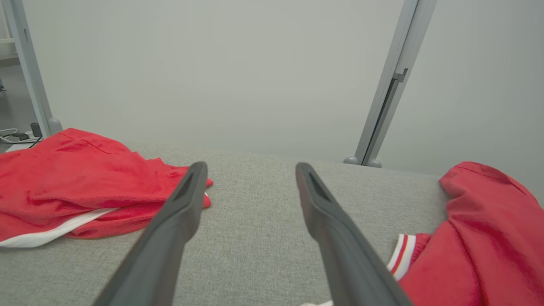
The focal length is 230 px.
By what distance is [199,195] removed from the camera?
88 millimetres

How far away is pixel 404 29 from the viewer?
1.800ft

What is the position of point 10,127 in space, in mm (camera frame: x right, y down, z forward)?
(-1311, -130, 1038)

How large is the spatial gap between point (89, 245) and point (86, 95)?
0.65 m

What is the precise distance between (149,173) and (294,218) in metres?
0.17

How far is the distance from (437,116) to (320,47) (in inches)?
14.40

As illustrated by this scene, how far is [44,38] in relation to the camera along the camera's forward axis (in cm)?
58.2

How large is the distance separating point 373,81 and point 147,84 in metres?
0.61

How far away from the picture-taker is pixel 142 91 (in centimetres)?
64.1

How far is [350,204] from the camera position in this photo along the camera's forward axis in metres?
0.29

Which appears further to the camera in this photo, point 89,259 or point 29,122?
point 29,122

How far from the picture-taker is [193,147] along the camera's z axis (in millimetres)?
403

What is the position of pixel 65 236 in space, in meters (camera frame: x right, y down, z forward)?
(-0.194, 0.078, 0.201)

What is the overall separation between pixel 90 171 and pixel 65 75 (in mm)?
618

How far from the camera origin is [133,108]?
0.67m

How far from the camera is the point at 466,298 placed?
163 mm

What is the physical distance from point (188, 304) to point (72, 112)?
802 millimetres

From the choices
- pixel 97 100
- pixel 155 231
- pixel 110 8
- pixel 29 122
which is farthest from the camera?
pixel 29 122

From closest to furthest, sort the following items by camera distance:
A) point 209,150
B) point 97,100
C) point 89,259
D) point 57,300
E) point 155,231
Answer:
1. point 155,231
2. point 57,300
3. point 89,259
4. point 209,150
5. point 97,100

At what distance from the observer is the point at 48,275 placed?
17.0 cm

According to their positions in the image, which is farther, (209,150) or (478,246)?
(209,150)

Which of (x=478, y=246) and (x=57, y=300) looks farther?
(x=478, y=246)

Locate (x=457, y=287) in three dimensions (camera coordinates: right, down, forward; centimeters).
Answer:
(13.5, 9.8, 17.0)
